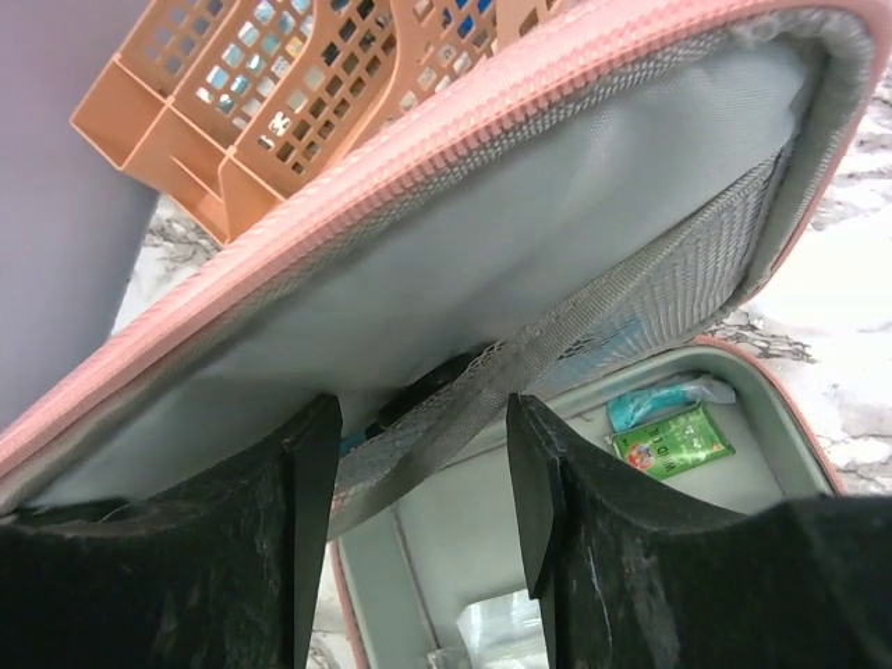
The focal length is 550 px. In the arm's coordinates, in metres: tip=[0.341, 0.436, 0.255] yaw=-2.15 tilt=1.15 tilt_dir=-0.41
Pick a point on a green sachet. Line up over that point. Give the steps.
Green sachet: pixel (666, 446)
Where the gripper would land: (426, 405)
Offset right in the image ≈ 0.067 m
Offset up in the image ≈ -0.006 m
Image right, in the arm's axes = (cos(yaw), sin(yaw)) = (cos(-2.15), sin(-2.15)) = (-0.547, -0.837)
Image up, in the arm's axes = (-sin(yaw), cos(yaw)) = (0.837, -0.547)
Move = offset right × image right + offset up × image up = 0.067 × (-0.547, -0.837) + (-0.006) × (0.837, -0.547) = (-0.042, -0.053) m
Target = tip + move = (0.341, 0.436) + (-0.042, -0.053) = (0.299, 0.383) m
Length of the move = √((-0.042)² + (-0.053)²) = 0.068 m
Lined up already (within 0.02 m)? 0.068 ≥ 0.02, so no
